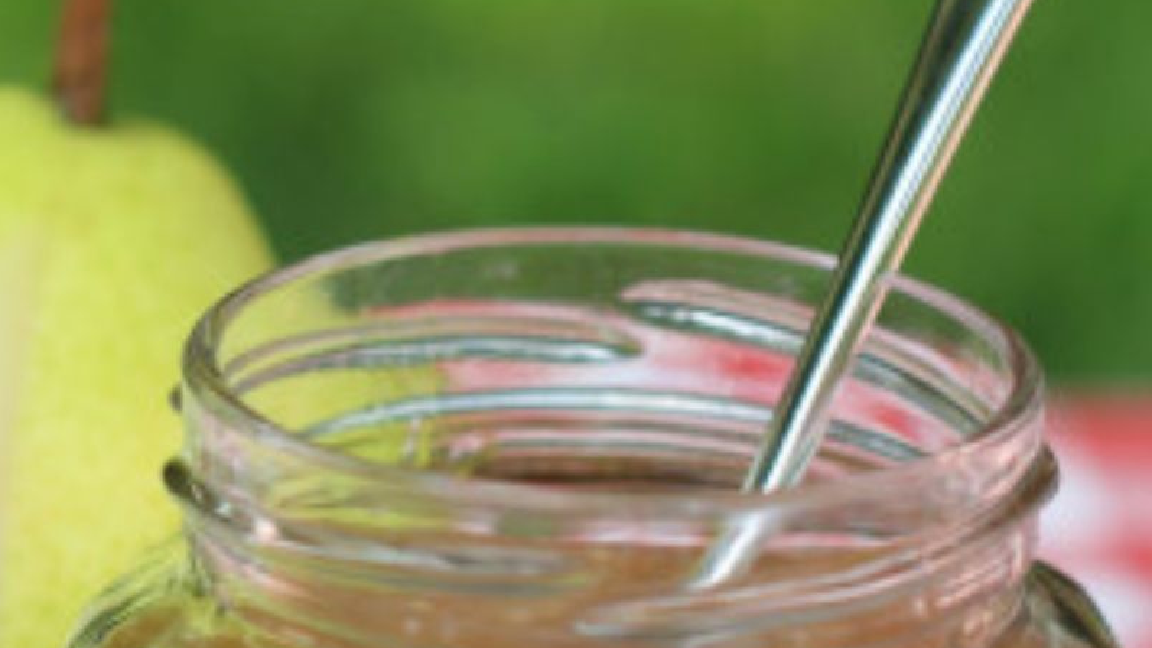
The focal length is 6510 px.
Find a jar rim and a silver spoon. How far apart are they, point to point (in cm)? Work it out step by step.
Jar rim: at (620, 489), depth ~ 47.0 cm
Silver spoon: at (943, 87), depth ~ 46.0 cm
Gap in the image plane ~ 3.6 cm
Depth gap = 47.0 - 46.0 = 1.0 cm
Straight-line distance = sqrt(gap in the image plane**2 + depth gap**2) = sqrt(3.6**2 + 1.0**2) = 3.7 cm
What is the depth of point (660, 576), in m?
0.443
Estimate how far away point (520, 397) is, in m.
0.489
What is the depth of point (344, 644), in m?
0.446
